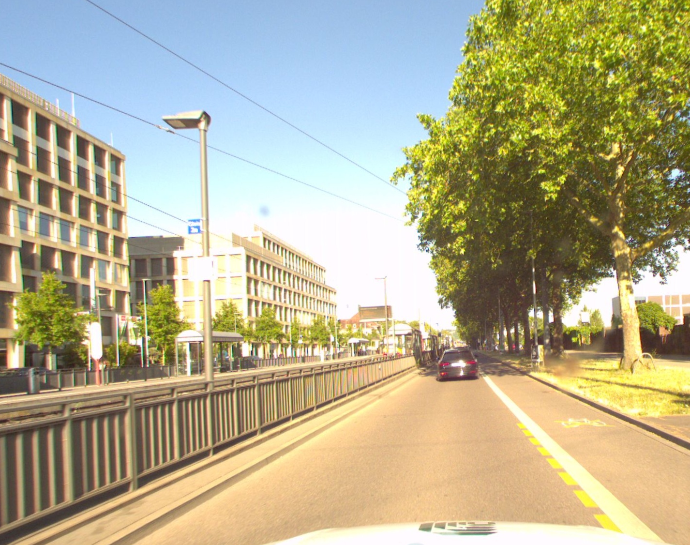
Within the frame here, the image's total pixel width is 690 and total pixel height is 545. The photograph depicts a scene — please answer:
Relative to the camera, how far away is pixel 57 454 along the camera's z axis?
13.9ft

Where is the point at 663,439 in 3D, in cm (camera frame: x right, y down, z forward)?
(488, 248, 612)

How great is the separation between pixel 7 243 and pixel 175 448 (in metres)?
46.8

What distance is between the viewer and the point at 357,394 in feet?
44.7

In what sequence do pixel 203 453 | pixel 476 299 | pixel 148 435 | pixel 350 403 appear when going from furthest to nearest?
pixel 476 299 → pixel 350 403 → pixel 203 453 → pixel 148 435

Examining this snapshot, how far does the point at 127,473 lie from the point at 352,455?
2847 mm

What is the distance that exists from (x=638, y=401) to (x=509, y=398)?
150 inches

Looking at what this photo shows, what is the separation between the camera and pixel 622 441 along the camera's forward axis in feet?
20.3

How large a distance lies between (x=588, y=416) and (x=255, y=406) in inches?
253

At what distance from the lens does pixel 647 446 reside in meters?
5.81

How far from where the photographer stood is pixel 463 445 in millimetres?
6704

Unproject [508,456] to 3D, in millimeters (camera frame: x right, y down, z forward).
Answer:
(2226, 2469, 5870)

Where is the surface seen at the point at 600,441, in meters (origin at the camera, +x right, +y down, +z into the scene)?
(3.94, 2.54, 6.36)

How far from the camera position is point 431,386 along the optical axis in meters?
18.0

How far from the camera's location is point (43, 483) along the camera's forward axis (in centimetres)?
412

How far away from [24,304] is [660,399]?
136 ft

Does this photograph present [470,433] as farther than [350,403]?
No

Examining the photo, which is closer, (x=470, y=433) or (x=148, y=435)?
(x=148, y=435)

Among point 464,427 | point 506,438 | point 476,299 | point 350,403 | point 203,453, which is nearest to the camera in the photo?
point 203,453

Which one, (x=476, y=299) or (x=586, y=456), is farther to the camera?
(x=476, y=299)

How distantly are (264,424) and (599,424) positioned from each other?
19.4ft

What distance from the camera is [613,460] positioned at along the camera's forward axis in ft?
17.3

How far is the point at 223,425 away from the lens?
6685mm
